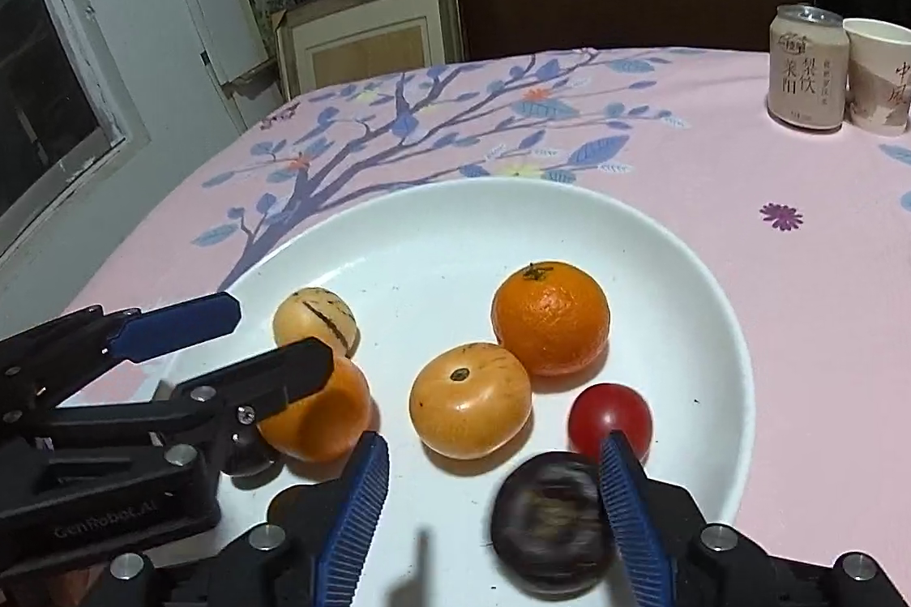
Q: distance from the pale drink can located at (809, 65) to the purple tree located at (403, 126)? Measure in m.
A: approximately 0.356 m
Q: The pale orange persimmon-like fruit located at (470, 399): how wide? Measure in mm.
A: approximately 45 mm
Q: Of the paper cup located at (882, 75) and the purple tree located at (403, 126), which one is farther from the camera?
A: the purple tree
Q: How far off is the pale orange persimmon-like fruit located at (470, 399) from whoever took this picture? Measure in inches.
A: approximately 6.5 in
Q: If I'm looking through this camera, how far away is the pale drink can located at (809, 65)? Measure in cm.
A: approximately 27.4 cm
